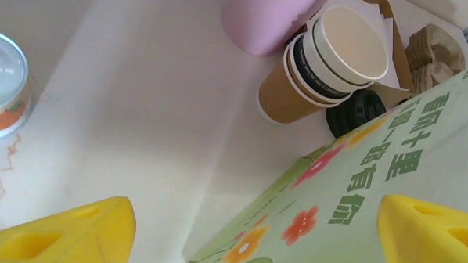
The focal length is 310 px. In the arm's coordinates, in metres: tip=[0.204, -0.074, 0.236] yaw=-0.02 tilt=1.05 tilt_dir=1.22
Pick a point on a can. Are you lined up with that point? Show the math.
Can: at (9, 94)
Where the gripper would land if it went straight down: (130, 252)
Error right in the picture ≈ -0.113 m
Error up in the picture ≈ 0.099 m
Picture right, in the arm's axes = (cos(yaw), sin(yaw)) = (cos(-0.02), sin(-0.02)) = (1.000, -0.020)
Picture up, in the arm's axes = (-sin(yaw), cos(yaw)) = (0.020, 1.000)
Move = error right * picture right + error up * picture up = -0.113 * (1.000, -0.020) + 0.099 * (0.020, 1.000) = (-0.111, 0.101) m
Goal = tip + move = (0.204, -0.074) + (-0.111, 0.101) = (0.093, 0.027) m
Distance to move = sqrt((-0.111)^2 + 0.101^2) = 0.150 m
Lined up (within 0.02 m)? 0.150 >= 0.02, so no
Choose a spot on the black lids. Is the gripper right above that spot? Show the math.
Black lids: at (356, 113)
Where the gripper would land if it went straight down: (130, 252)
Error right in the picture ≈ 0.261 m
Error up in the picture ≈ 0.174 m
Picture right, in the arm's axes = (cos(yaw), sin(yaw)) = (cos(-0.02), sin(-0.02)) = (1.000, -0.020)
Picture up, in the arm's axes = (-sin(yaw), cos(yaw)) = (0.020, 1.000)
Move = error right * picture right + error up * picture up = 0.261 * (1.000, -0.020) + 0.174 * (0.020, 1.000) = (0.264, 0.169) m
Goal = tip + move = (0.204, -0.074) + (0.264, 0.169) = (0.468, 0.095) m
Distance to move = sqrt(0.264^2 + 0.169^2) = 0.313 m
Lined up (within 0.02 m)? 0.313 >= 0.02, so no
